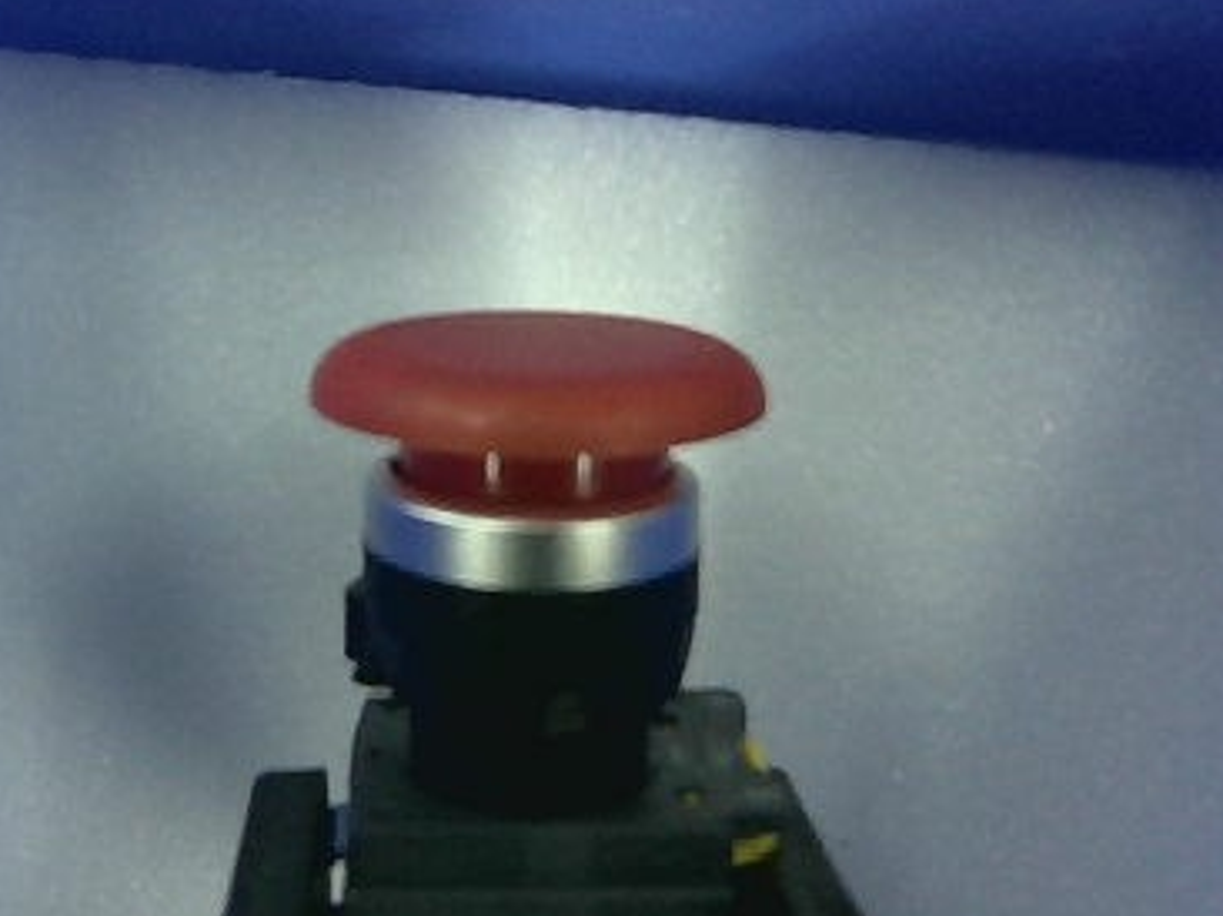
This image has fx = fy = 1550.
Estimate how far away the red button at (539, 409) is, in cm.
14.1
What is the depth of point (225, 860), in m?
0.187
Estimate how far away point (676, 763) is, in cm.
14.3
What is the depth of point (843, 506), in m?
0.179
